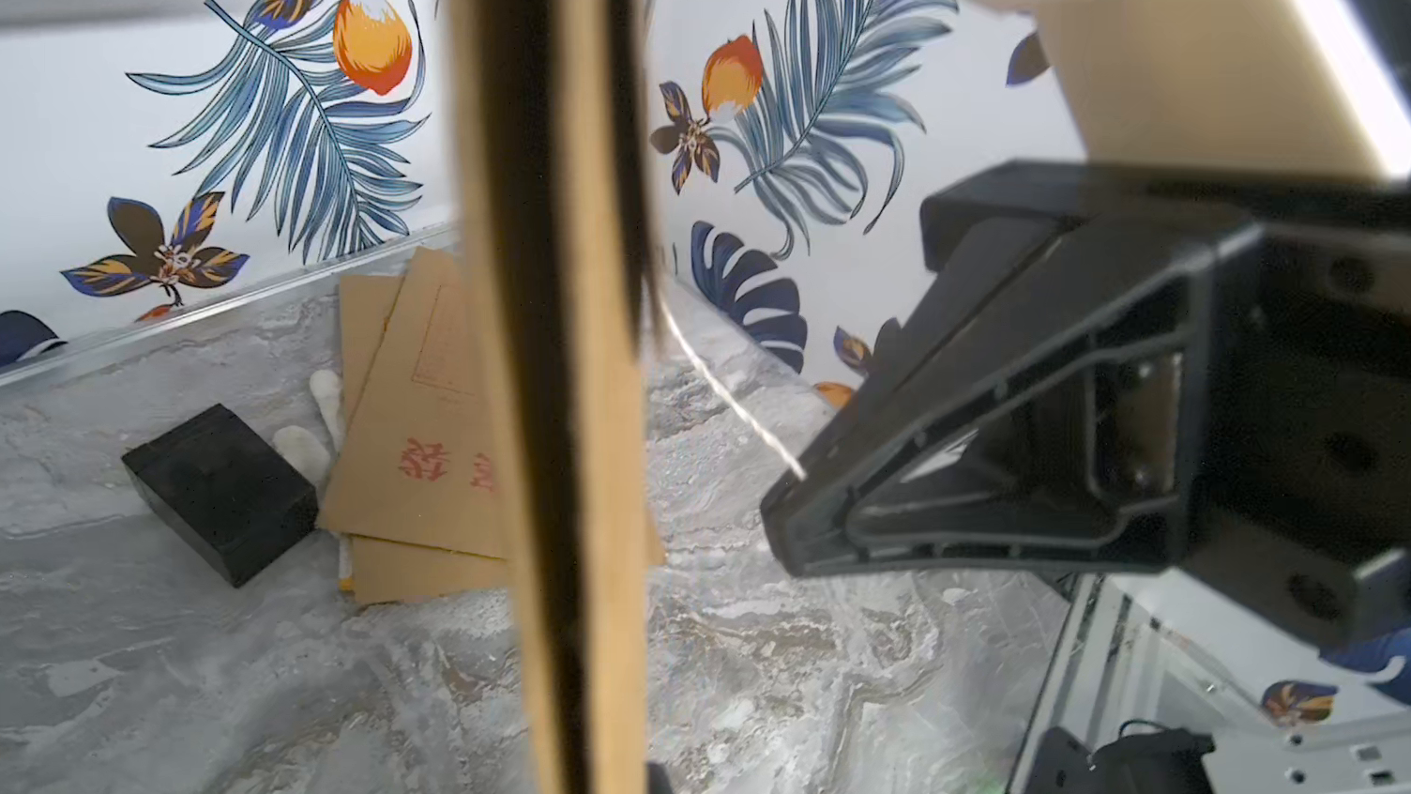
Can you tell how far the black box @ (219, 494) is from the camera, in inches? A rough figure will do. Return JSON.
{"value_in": 16}
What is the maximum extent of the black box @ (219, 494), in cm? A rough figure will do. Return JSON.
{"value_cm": 11}
